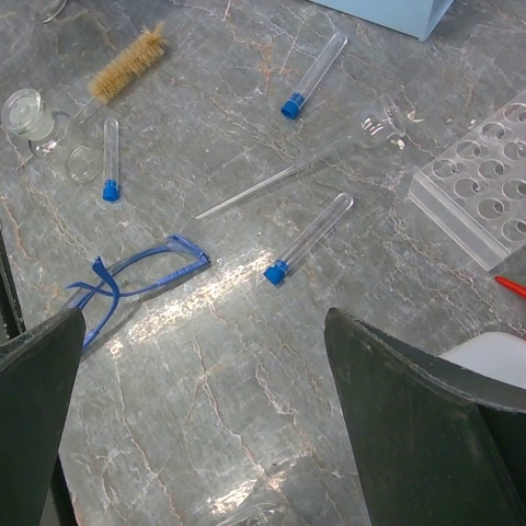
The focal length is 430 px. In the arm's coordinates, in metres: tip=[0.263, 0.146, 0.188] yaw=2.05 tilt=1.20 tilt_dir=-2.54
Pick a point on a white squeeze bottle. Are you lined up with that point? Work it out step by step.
White squeeze bottle: at (506, 357)
Where the gripper would land, going straight down: (274, 364)
Gap right in the picture ~ 0.132 m
Gap up in the picture ~ -0.004 m
Picture right, in the arm's axes = (cos(yaw), sin(yaw)) = (cos(2.05), sin(2.05)) = (-0.461, 0.887)
Picture up, in the arm's axes = (-sin(yaw), cos(yaw)) = (-0.887, -0.461)
Move = gap right * picture right + gap up * picture up = 0.132 * (-0.461, 0.887) + (-0.004) * (-0.887, -0.461) = (-0.057, 0.119) m
Target = tip + move = (0.263, 0.146) + (-0.057, 0.119) = (0.206, 0.265) m
Distance to move = sqrt((-0.057)**2 + 0.119**2) = 0.132 m
Lined up (within 0.02 m)? 0.132 >= 0.02, so no
